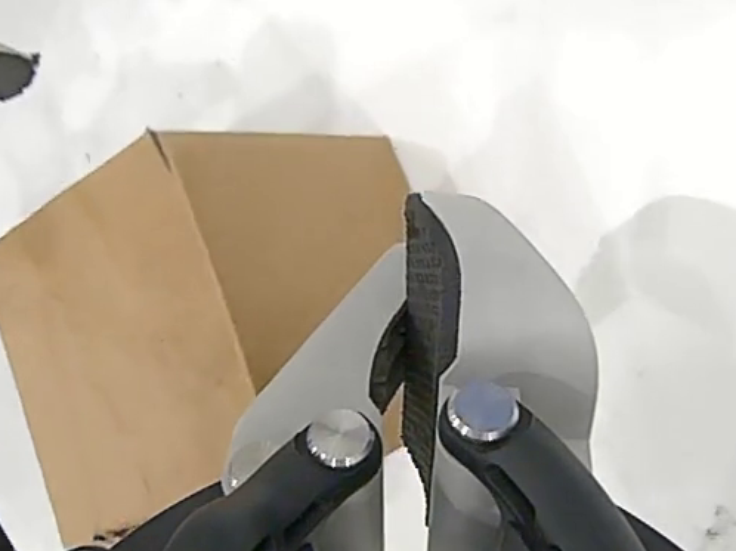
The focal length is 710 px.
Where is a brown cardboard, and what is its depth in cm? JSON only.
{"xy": [150, 300], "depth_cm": 14.6}
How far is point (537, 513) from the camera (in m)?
0.07
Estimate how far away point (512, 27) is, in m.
0.18
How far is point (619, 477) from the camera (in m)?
0.17
